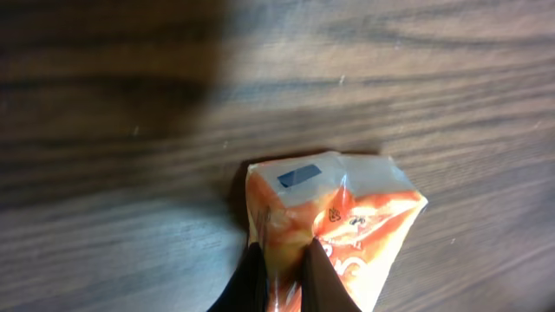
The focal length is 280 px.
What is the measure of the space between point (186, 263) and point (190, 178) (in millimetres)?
37

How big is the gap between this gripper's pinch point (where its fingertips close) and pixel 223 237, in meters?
0.020

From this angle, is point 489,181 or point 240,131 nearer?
point 240,131

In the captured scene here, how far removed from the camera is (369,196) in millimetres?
83

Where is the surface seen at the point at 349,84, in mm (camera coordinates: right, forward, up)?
(21, 84, 22)

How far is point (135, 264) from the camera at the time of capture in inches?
3.69

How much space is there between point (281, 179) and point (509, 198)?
147mm

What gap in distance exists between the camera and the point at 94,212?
79 mm

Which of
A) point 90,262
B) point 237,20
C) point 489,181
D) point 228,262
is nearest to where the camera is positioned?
point 237,20

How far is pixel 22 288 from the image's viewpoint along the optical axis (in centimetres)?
8.4

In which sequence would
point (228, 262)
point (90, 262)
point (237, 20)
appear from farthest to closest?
point (228, 262), point (90, 262), point (237, 20)

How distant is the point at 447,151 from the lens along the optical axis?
115 mm

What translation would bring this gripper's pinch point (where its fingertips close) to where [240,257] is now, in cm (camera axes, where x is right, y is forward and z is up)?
(-1.4, 1.3, -0.5)

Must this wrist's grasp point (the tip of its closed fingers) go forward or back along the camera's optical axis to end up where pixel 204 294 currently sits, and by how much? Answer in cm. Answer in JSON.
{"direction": "forward", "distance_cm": 1.8}

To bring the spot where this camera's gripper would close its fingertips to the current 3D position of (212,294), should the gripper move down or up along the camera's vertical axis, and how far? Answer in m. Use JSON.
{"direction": "down", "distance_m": 0.023}

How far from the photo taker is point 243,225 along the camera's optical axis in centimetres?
10.0

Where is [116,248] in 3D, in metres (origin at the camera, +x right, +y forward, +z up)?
(-0.051, 0.088, -0.029)

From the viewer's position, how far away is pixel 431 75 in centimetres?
9.2

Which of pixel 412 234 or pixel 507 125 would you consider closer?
pixel 507 125

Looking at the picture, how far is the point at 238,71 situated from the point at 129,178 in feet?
0.137

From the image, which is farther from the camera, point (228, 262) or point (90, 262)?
point (228, 262)

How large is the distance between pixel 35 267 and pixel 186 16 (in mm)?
84

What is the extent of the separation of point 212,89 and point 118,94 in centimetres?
2.2

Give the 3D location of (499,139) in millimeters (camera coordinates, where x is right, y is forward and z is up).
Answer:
(97, 122, 7)

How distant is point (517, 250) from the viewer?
197mm

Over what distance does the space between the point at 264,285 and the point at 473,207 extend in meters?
0.127

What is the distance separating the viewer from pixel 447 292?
19.6 centimetres
